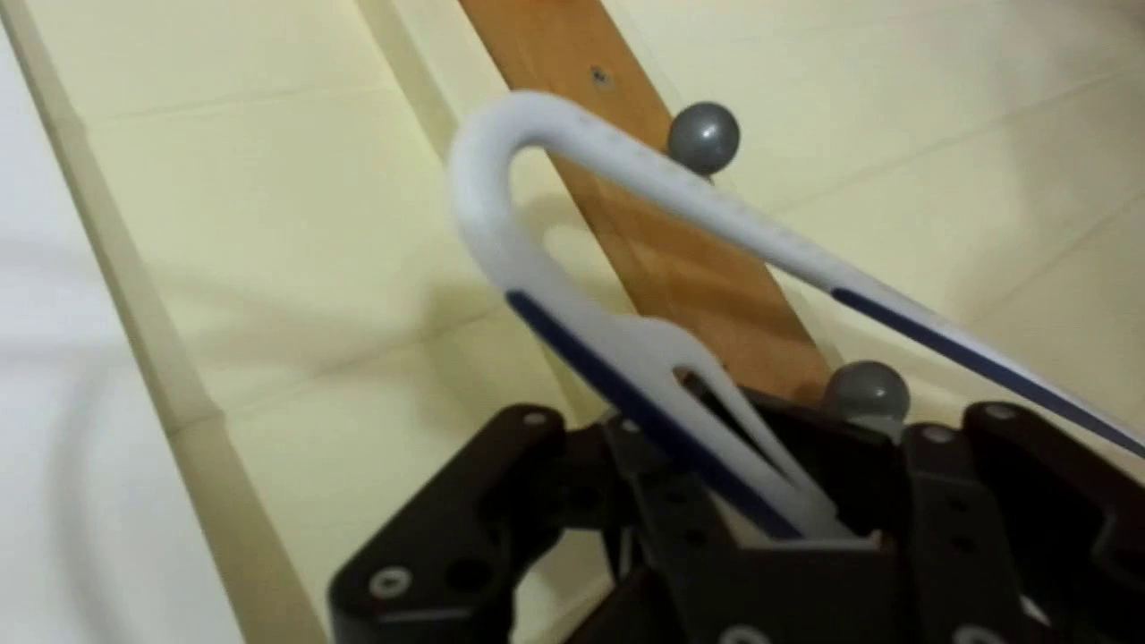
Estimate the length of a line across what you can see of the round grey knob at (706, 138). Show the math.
True size ≈ 1.9 cm
Edges: (672, 121), (735, 152)
Size in the image = √((735 - 672)² + (152 - 121)²) = 70 px
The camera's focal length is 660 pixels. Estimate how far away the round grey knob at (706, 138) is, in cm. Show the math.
Depth = focal length · true size / size in the image = 660 · 1.9 / 70 = 17.9 cm
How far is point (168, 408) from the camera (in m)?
0.15
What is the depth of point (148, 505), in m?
0.14
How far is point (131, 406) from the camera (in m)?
0.14
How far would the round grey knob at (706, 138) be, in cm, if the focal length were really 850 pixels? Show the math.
Depth = focal length · true size / size in the image = 850 · 1.9 / 70 = 23.1 cm
